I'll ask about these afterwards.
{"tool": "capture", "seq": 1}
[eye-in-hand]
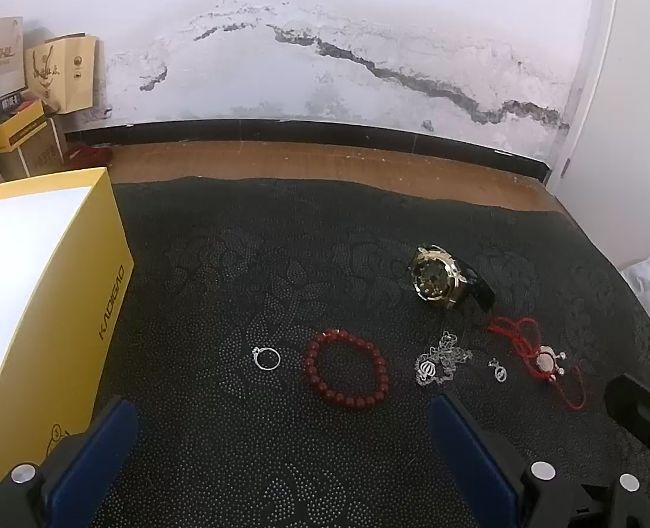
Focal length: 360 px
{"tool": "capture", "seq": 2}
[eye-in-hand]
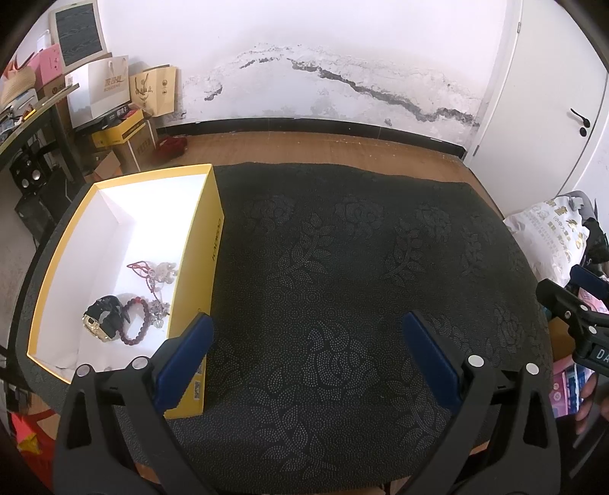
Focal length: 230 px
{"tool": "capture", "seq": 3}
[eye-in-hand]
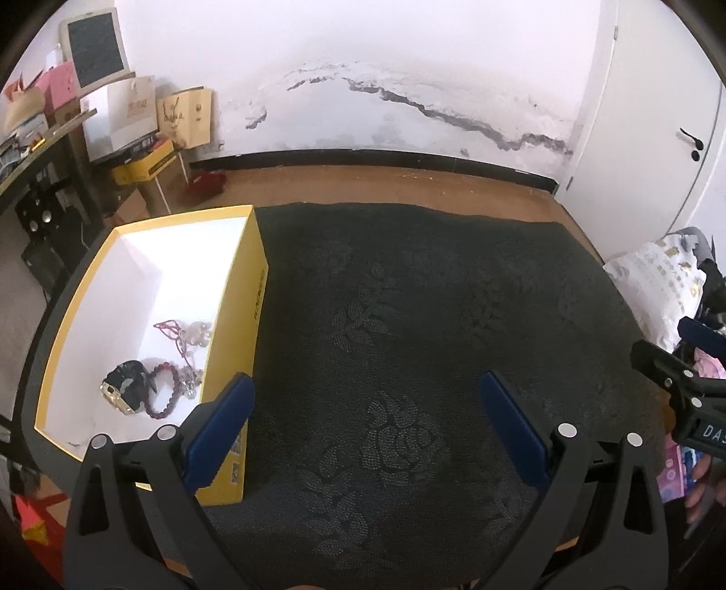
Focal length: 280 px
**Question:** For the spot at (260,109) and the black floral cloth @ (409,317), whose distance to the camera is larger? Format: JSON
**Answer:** {"result": "spot at (260,109)"}

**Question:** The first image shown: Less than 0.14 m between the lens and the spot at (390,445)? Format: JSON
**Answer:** {"result": false}

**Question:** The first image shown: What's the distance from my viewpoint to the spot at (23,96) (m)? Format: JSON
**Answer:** {"result_m": 0.897}

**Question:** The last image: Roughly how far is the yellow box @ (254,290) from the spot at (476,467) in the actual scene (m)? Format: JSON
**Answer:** {"result_m": 0.315}

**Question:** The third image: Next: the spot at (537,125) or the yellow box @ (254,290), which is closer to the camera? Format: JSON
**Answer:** {"result": "yellow box @ (254,290)"}

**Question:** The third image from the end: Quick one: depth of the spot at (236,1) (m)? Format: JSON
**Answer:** {"result_m": 1.109}

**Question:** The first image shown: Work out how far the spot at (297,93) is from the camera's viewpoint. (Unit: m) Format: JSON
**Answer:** {"result_m": 1.418}

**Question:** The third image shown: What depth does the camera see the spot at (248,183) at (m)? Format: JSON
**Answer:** {"result_m": 1.394}

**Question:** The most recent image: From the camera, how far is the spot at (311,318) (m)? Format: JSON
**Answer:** {"result_m": 0.338}

